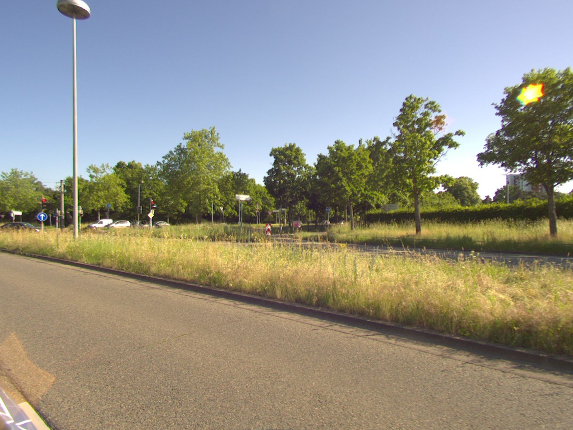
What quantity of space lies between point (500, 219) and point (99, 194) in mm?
61619

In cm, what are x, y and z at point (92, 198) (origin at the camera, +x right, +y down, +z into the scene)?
(-3582, -290, 6501)

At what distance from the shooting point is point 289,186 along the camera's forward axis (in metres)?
48.2

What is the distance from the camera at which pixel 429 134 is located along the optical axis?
26290mm

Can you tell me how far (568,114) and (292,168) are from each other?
34351 mm

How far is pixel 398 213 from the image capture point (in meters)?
40.6

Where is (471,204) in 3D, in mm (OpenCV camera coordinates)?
(18558, -1073, 36437)

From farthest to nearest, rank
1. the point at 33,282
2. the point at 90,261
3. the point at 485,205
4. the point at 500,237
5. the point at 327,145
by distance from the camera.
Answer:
the point at 327,145 → the point at 485,205 → the point at 500,237 → the point at 90,261 → the point at 33,282

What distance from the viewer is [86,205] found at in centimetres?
6553

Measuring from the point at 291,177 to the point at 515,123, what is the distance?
30998mm

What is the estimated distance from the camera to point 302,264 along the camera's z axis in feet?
28.0

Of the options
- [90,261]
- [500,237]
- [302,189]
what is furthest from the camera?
[302,189]

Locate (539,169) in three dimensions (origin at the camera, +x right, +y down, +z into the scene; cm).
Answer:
(1512, -266, 2178)

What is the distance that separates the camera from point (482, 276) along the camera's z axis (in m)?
6.40

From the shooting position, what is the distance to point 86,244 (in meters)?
13.0

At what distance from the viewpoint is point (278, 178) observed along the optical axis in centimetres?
4757

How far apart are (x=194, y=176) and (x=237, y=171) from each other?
7098 mm

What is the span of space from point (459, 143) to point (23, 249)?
2989cm

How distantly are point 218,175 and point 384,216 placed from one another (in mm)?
22044

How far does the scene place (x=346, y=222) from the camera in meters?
45.5

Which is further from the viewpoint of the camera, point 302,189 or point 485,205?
point 302,189

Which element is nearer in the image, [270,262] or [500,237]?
[270,262]

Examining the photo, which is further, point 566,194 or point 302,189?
point 302,189
